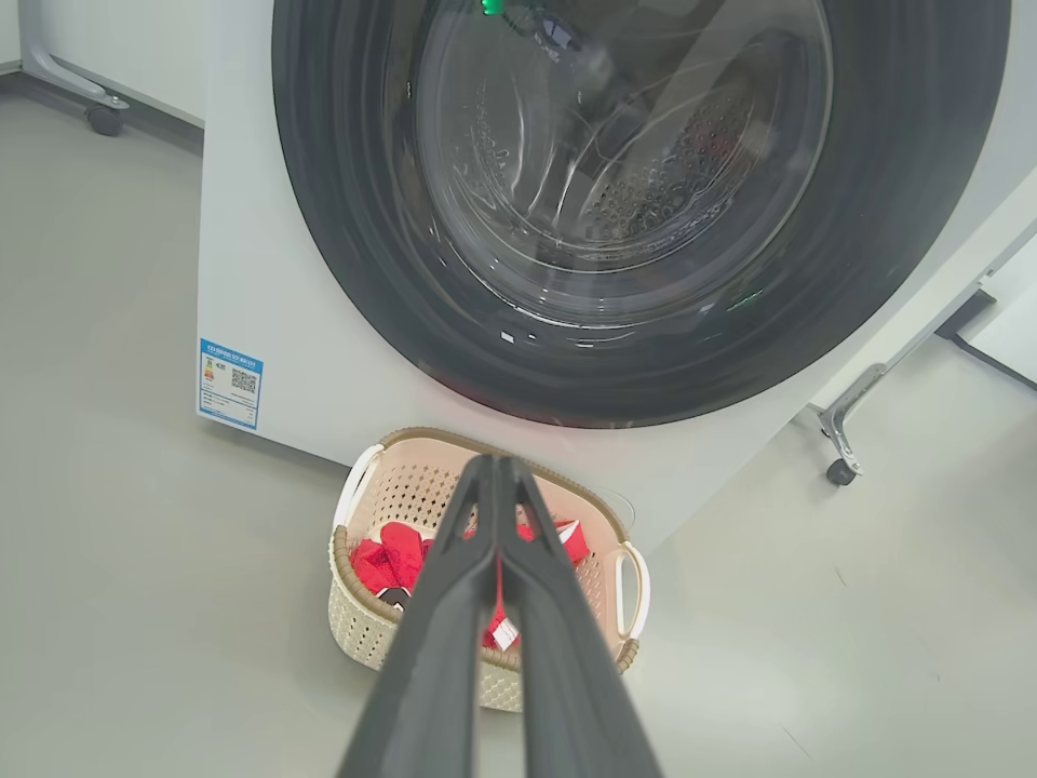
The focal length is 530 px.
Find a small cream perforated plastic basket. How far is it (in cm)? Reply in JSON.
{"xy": [352, 633], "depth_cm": 40.3}
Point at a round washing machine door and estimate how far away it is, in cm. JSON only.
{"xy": [360, 237], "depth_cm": 41.6}
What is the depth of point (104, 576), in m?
0.45
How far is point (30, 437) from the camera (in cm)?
51.5
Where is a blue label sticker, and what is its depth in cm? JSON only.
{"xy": [230, 385], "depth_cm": 55.8}
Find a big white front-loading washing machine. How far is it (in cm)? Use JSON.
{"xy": [283, 325], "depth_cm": 50.1}
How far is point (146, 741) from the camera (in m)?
0.38
